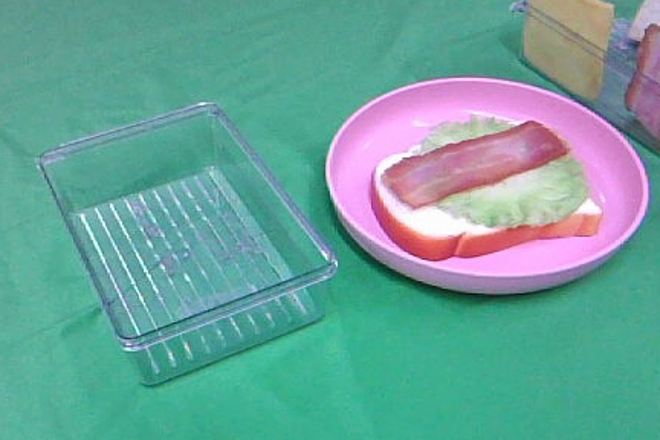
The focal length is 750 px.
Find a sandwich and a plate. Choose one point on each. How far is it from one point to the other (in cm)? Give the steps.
Sandwich: at (492, 185), depth ≈ 50.3 cm
Plate: at (396, 118), depth ≈ 57.3 cm
Offset in the image plane ≈ 8.3 cm
Depth offset = 57.3 - 50.3 = 7.0 cm
Straight-line distance = sqrt(offset in the image plane^2 + depth offset^2) = sqrt(8.3^2 + 7.0^2) = 10.9 cm
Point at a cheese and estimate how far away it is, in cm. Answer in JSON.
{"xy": [567, 26], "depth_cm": 58.3}
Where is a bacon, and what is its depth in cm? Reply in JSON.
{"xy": [434, 174], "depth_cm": 50.5}
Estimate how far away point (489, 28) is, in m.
0.686
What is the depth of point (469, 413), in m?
0.421
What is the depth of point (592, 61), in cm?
57.8
